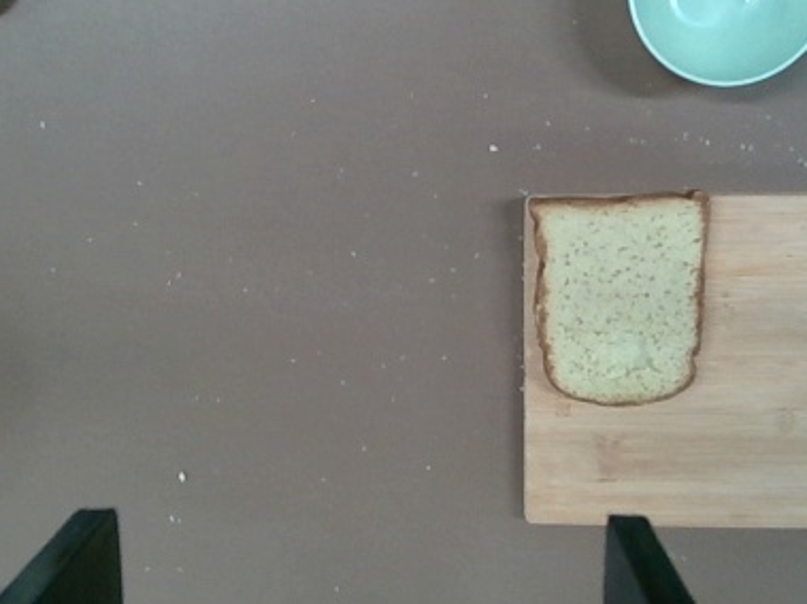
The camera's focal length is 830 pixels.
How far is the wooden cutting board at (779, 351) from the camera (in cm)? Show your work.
Physical size ≈ 23.5 cm
Edge pixels: (779, 196), (779, 526)
Size in the image = 526 - 196 = 330 px
Depth = focal length × physical size / size in the image = 830 × 23.5 / 330 = 59.1 cm
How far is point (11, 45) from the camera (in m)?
0.577
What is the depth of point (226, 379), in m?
0.608
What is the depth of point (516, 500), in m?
0.606
